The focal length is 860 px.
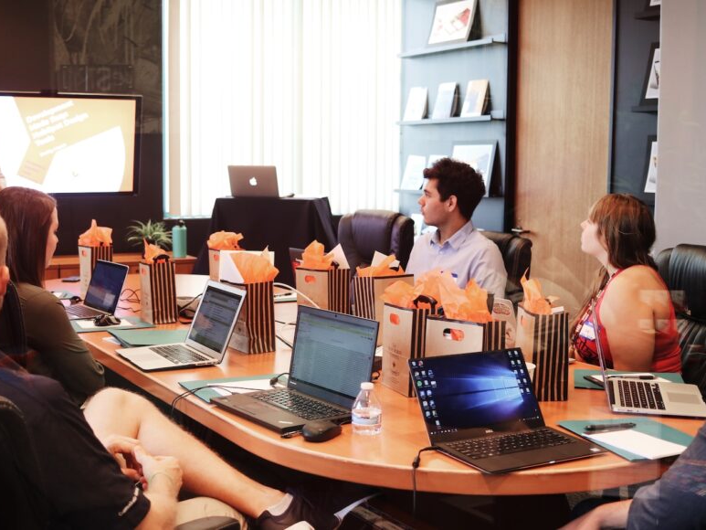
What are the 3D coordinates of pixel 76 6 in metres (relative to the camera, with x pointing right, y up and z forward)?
(-1.83, 1.71, 5.61)

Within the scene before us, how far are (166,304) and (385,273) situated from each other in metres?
0.95

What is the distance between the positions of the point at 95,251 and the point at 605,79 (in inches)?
115

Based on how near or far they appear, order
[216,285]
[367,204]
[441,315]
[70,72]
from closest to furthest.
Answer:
[441,315], [216,285], [70,72], [367,204]

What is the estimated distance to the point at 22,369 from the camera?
159 centimetres

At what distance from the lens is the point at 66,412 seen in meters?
1.48

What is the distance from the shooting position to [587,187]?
4957mm

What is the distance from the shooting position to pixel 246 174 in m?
5.87

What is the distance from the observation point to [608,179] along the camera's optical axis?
4645 mm

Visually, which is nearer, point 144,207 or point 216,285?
point 216,285

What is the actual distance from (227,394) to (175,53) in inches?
175

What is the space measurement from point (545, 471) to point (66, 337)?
56.8 inches

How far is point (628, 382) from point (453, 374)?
63 centimetres

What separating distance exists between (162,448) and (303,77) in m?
4.99

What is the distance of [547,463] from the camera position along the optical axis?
5.84ft

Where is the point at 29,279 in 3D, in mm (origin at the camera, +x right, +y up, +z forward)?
(-977, -43, 2551)

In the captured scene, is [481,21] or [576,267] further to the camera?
[481,21]

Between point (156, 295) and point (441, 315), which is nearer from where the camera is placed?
point (441, 315)

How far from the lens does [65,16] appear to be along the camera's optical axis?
18.3 ft

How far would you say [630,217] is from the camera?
2.89 m

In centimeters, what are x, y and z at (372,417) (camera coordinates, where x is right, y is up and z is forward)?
(4, -35, 196)

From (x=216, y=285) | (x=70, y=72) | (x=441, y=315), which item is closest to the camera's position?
(x=441, y=315)

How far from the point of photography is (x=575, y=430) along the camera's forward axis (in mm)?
1976
